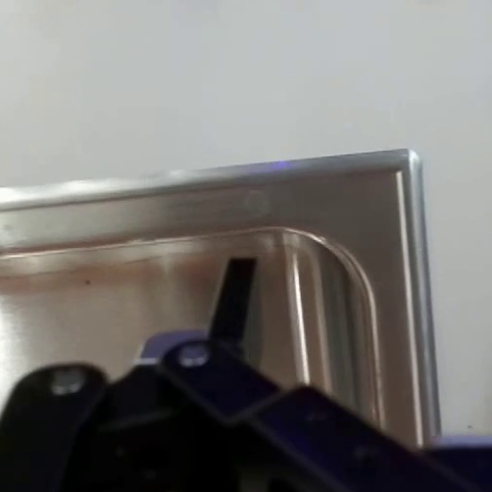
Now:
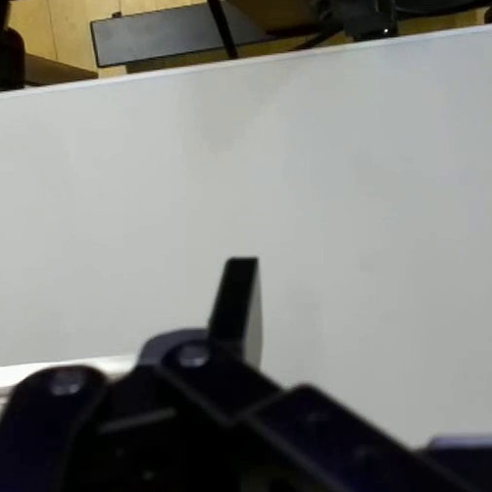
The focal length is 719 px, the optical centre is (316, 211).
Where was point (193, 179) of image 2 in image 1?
[418, 18]
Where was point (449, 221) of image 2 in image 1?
out of view
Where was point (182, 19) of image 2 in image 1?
out of view
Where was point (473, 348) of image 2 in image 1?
out of view
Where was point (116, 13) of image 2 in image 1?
out of view
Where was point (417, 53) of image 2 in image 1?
out of view
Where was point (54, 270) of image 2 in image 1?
[302, 87]
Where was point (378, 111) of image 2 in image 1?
out of view
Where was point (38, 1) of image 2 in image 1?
out of view
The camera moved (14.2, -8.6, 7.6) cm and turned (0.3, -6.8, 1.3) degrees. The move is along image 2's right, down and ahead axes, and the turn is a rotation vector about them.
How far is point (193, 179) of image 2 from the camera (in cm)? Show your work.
In image 1: (418, 18)
Lens distortion: small
Without the rotation = (418, 18) rotated by (-0.3, 6.8, -1.3) degrees = (502, 14)
Parallax in x = 502 - 193 = 309 px
Pixels from centre = 502 - 316 = 186 px
Depth = (focal length * move right - pixels from centre * move ahead) / parallax = (719 * 14.2 - 186 * 7.6) / 309 = (10209.8 - 1413.6) / 309 = 8796.2 / 309 = 28.5 cm
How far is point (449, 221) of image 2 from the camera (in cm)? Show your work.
In image 1: out of view, so can't triangulate
Depth: about 27.6 cm
